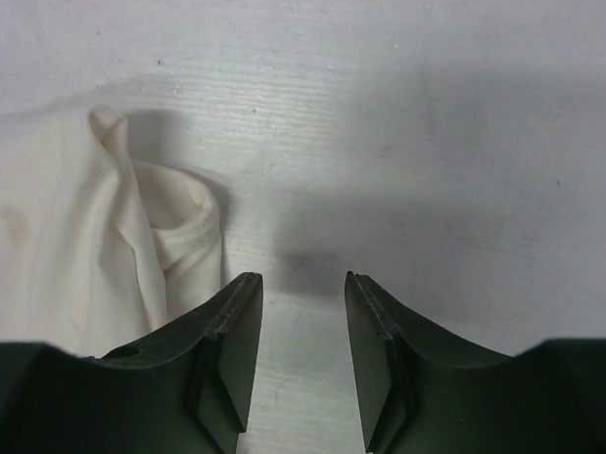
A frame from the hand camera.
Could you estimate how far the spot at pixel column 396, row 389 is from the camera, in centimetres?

6.7 centimetres

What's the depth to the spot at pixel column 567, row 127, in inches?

5.6 inches

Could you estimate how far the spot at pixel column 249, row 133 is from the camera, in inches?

6.2 inches

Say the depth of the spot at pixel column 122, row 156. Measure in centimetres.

14.1 centimetres

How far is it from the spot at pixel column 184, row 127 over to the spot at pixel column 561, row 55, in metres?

0.146 metres

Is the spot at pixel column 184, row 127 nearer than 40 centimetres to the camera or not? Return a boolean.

true

